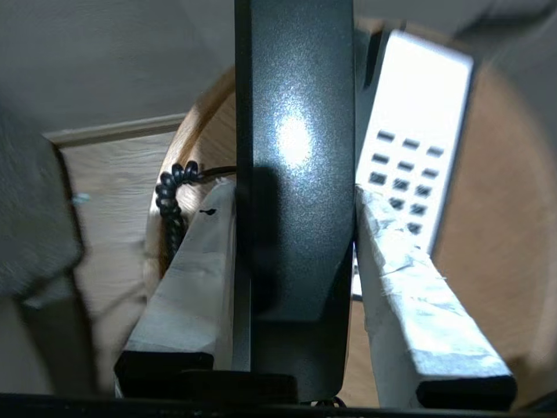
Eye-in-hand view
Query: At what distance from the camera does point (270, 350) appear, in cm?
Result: 12.6 cm
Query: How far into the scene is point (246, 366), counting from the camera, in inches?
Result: 5.0 in
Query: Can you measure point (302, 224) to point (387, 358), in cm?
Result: 4.9 cm
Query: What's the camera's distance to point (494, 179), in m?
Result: 0.398 m
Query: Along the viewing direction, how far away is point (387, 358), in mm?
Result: 88 mm
